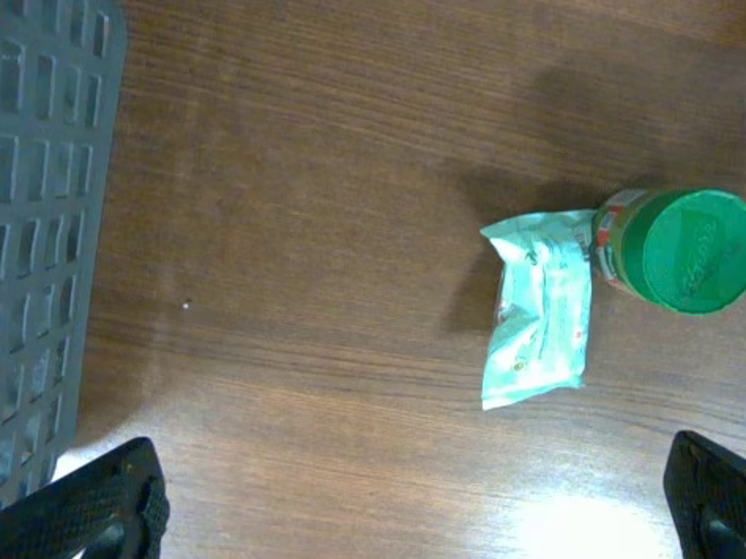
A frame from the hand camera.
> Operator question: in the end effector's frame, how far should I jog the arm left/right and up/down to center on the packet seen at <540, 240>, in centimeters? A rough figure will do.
7 centimeters right, 4 centimeters down.
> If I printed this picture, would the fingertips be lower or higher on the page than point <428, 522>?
Higher.
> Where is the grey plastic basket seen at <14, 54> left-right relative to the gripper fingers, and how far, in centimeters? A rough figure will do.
17 centimeters left.
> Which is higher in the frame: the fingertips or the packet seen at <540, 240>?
The packet seen at <540, 240>.
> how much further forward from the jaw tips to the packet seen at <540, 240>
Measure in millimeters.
Around 207 millimeters.
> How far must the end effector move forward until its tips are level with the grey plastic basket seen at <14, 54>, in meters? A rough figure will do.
Around 0.16 meters.
